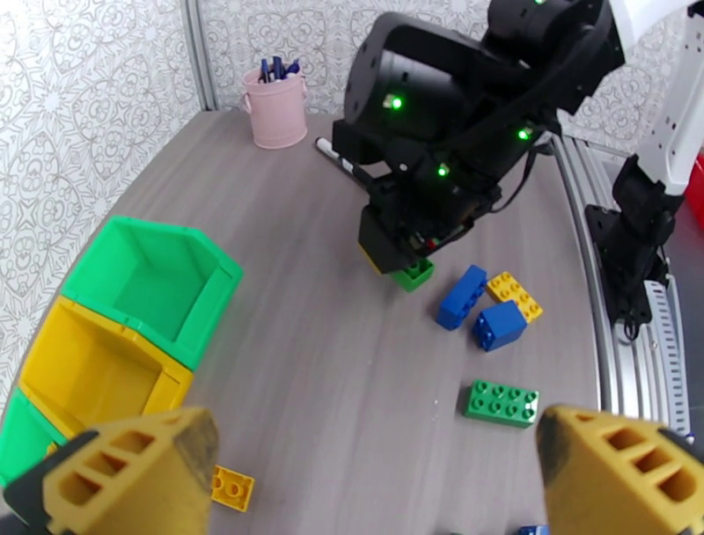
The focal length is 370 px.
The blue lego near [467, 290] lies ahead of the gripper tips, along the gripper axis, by 232 millimeters.
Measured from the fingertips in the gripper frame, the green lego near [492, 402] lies 104 millimeters to the right, 156 millimeters down and 135 millimeters forward.
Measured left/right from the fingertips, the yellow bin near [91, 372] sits 311 millimeters to the left.
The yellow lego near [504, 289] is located 315 millimeters from the end effector's fingertips.
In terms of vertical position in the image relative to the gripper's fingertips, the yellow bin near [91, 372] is further up.
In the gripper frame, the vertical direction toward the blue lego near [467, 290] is down.
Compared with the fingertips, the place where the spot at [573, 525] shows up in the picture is lower.
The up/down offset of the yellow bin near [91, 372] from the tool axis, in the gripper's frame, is 169 millimeters down.
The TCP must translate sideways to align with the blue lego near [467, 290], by 94 millimeters to the right.
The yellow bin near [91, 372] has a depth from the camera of 300 millimeters.
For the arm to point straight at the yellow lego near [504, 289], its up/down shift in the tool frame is 117 millimeters down.
